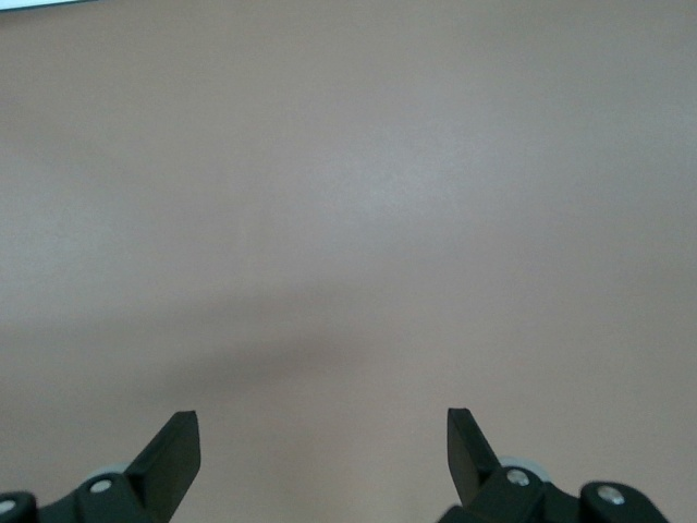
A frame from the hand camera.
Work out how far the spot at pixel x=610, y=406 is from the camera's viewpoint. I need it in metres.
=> 0.658 m
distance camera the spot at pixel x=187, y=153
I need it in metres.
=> 0.621 m
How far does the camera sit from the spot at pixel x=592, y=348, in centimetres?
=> 64.9 cm
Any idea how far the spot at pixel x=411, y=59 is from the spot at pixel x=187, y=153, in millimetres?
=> 355 mm
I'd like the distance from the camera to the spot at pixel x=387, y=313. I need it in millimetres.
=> 644 mm
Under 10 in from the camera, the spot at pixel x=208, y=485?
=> no
